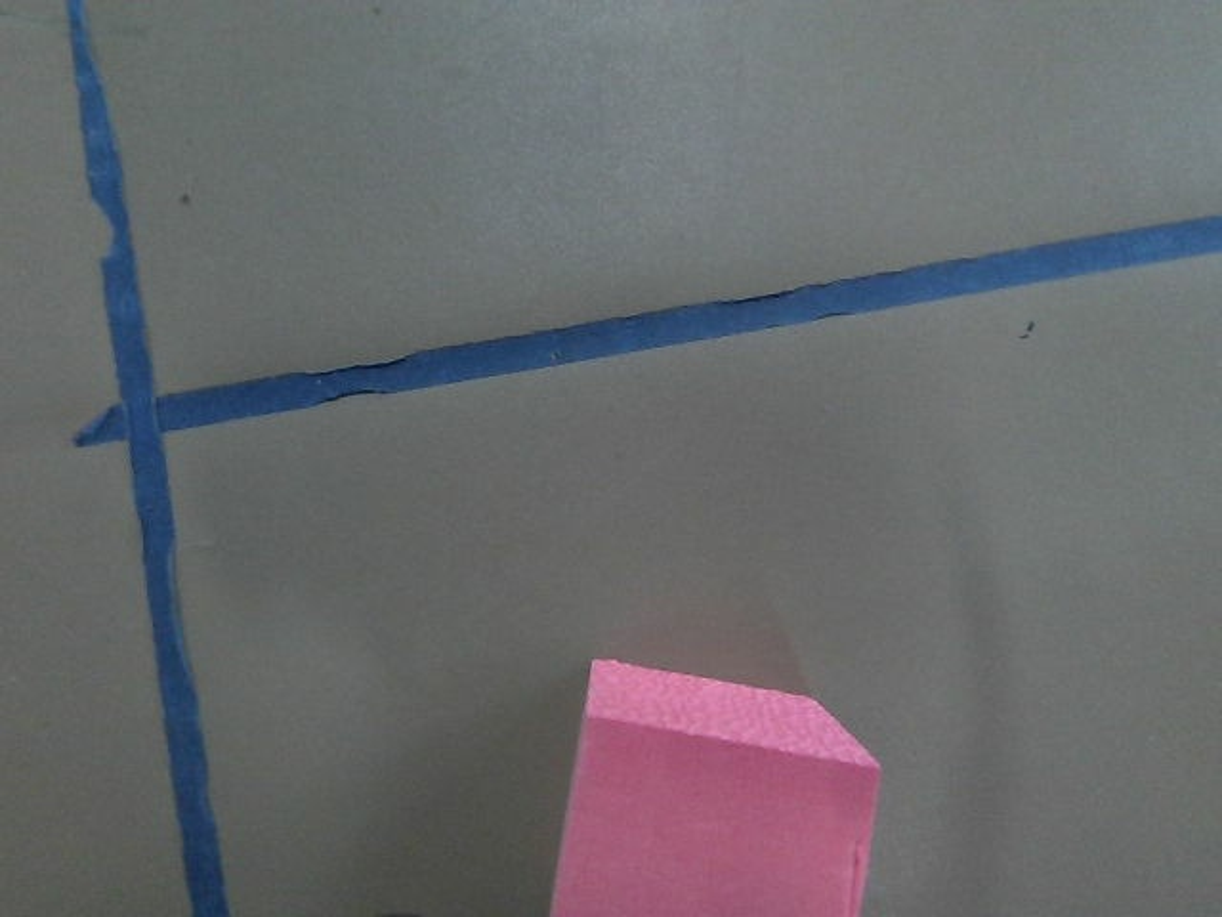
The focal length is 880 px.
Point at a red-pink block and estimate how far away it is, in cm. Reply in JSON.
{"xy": [722, 797], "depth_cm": 17.5}
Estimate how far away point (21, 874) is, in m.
0.234
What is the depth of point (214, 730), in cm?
23.6
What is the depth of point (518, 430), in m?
0.240
